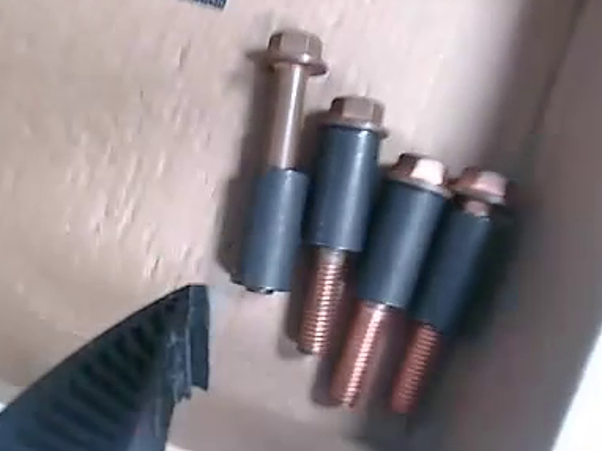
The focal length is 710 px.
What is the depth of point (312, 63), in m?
0.201
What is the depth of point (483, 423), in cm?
17.5
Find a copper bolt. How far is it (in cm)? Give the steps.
Position in the image: (369, 327)
Edge pixels: (342, 404), (376, 303)
Size in the image = √((376 − 342)² + (404 − 303)²) = 107 px
Actual size ≈ 3.0 cm
Depth = focal length × actual size / size in the image = 710 × 3.0 / 107 = 19.9 cm
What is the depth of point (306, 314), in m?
0.203
